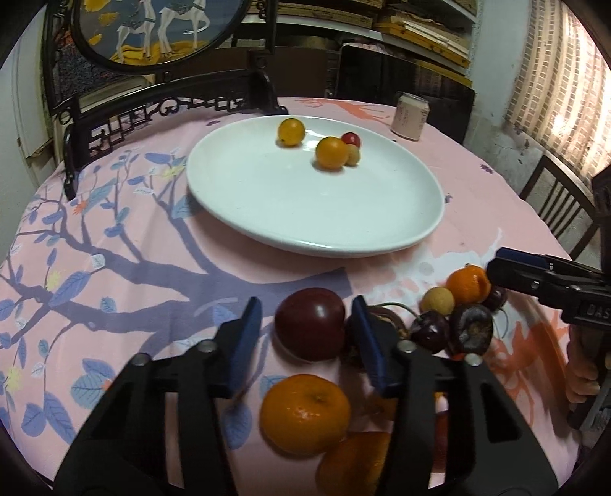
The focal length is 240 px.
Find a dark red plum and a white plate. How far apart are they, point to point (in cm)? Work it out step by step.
Dark red plum: pixel (310, 323), depth ≈ 10.4 cm
White plate: pixel (267, 214), depth ≈ 19.0 cm
Offset in the image plane ≈ 6.9 cm
Depth offset = 19.0 - 10.4 = 8.6 cm
Total distance = sqrt(offset in the image plane^2 + depth offset^2) = sqrt(6.9^2 + 8.6^2) = 11.0 cm
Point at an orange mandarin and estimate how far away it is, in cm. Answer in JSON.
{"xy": [304, 408], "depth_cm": 7.6}
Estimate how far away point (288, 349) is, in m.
0.107
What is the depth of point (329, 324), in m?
0.106
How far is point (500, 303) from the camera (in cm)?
13.7
